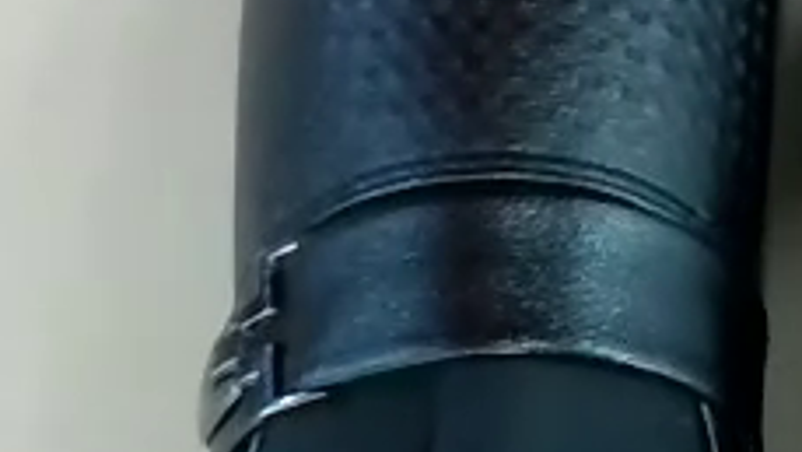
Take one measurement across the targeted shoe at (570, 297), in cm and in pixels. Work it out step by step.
True size ~ 7.2 cm
Endpoints: (236, 286), (761, 304)
Size in pixels = sqrt((761 - 236)**2 + (304 - 286)**2) = 525 px
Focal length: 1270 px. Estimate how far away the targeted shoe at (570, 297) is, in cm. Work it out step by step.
Distance = focal length * true size / size in pixels = 1270 * 7.2 / 525 = 17.4 cm
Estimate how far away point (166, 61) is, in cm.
22.7
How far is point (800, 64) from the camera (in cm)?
22.3
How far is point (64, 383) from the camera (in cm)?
24.6
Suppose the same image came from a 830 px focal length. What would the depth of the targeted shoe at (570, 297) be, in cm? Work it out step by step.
Distance = focal length * true size / size in pixels = 830 * 7.2 / 525 = 11.4 cm
